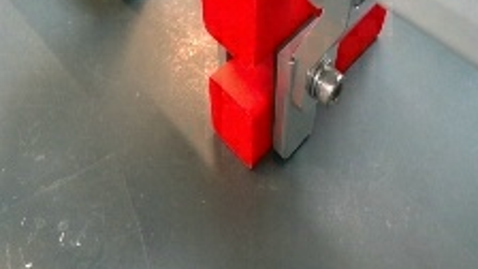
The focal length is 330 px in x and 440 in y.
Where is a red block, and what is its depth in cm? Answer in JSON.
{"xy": [242, 97], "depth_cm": 12.5}
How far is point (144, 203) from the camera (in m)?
0.131
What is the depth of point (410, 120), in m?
0.155
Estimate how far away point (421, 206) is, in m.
0.135
